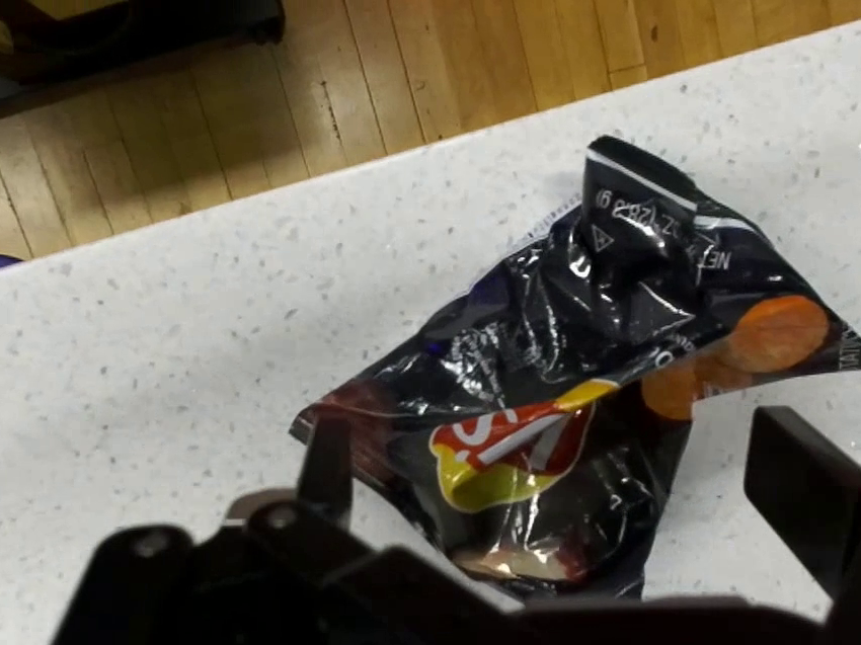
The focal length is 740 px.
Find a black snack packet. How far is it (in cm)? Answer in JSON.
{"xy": [649, 312], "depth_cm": 22.1}
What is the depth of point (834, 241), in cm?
26.3
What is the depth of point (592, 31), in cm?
110.3
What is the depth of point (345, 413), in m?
0.23
